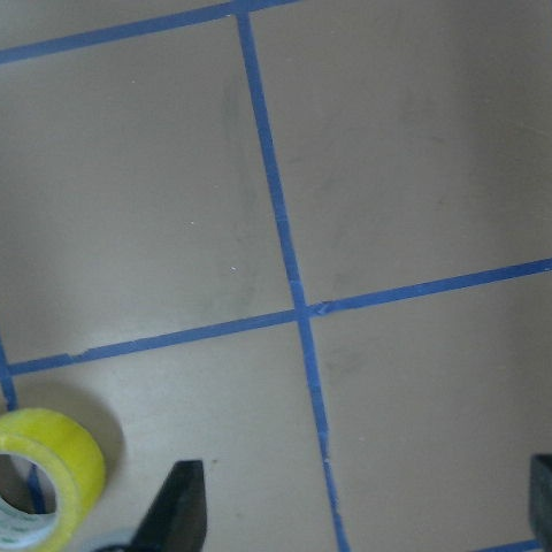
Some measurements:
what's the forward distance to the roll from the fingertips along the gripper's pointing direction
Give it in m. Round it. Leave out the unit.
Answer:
0.23
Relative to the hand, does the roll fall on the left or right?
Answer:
left
